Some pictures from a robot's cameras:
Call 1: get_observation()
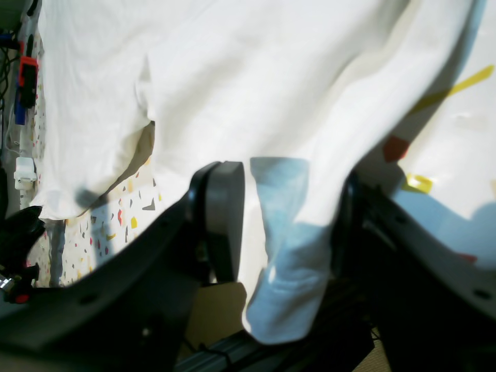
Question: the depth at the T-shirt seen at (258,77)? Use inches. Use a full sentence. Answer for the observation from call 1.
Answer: Measured from the camera, the T-shirt seen at (258,77) is 5.1 inches away.

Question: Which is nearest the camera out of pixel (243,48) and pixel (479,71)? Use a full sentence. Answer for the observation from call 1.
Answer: Between pixel (243,48) and pixel (479,71), the one that comes first in depth is pixel (479,71).

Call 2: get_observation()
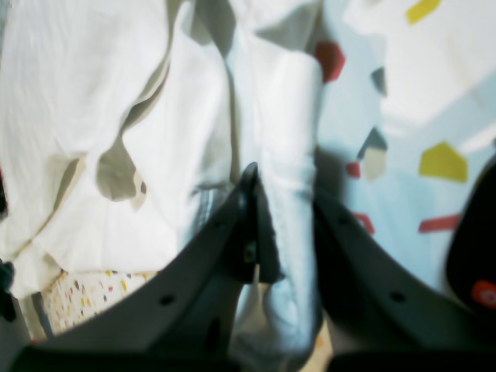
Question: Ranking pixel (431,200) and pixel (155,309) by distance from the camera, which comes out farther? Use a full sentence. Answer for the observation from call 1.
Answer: Depth comparison of pixel (431,200) and pixel (155,309): the farther is pixel (431,200).

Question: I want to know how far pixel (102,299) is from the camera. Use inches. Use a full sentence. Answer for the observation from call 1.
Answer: Along the camera's viewing axis, pixel (102,299) is 2.3 inches out.

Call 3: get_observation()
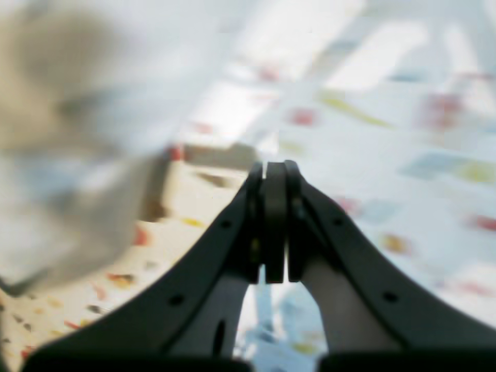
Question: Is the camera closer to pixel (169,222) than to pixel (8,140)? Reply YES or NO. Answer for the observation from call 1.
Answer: YES

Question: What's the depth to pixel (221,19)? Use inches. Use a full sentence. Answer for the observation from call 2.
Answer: The image puts pixel (221,19) at a depth of 5.1 inches.

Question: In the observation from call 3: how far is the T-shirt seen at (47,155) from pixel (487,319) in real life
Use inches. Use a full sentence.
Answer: The distance separating pixel (487,319) and the T-shirt seen at (47,155) is roughly 9.5 inches.

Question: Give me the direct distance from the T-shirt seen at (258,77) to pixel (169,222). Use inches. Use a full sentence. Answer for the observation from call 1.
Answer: Going straight from the T-shirt seen at (258,77) to pixel (169,222) covers 3.2 inches.

